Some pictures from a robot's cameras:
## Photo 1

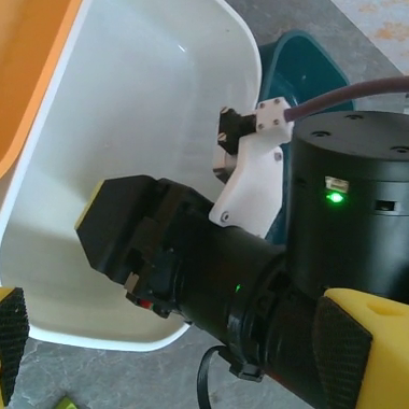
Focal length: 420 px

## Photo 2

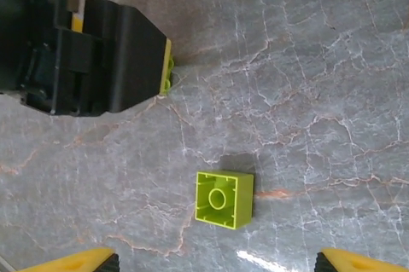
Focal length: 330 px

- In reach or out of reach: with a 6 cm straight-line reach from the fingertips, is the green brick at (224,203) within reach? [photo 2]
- No.
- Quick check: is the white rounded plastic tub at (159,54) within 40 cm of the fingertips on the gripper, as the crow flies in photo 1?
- Yes.
